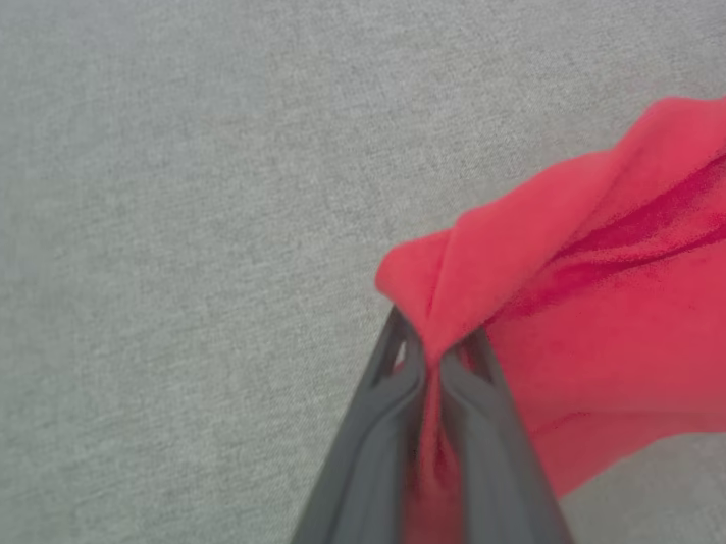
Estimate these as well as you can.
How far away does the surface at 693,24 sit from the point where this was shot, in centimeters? ~22.1 cm.
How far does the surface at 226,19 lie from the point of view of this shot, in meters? ~0.269 m.
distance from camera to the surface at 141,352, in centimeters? ~19.6 cm.
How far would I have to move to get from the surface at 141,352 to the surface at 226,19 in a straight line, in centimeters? ~17.5 cm.
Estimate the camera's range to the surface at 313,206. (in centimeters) ~20.9 cm.
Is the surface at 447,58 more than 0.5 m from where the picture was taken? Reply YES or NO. NO.
